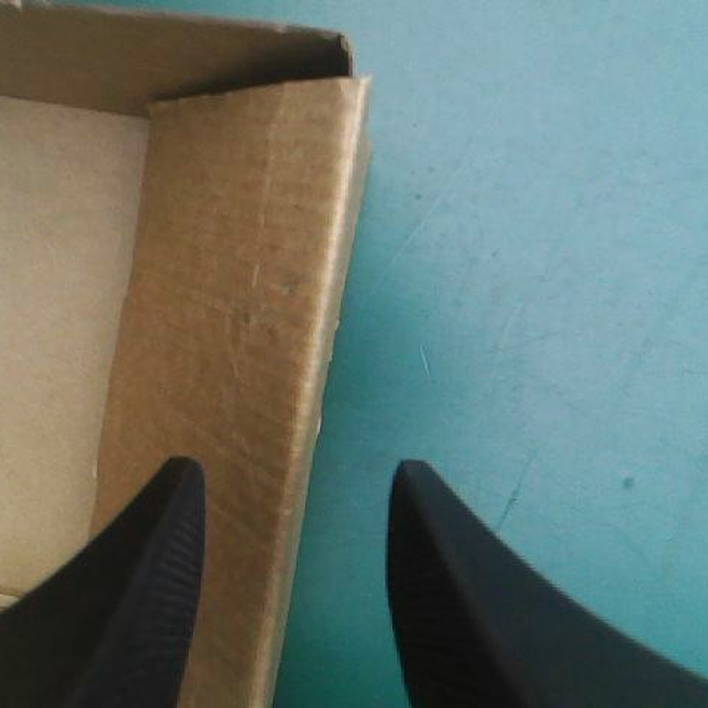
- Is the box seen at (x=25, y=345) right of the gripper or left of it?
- left
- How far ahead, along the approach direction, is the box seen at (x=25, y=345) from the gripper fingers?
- 5.2 inches
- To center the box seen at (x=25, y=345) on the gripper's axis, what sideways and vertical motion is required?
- left 3.7 inches / down 1.0 inches
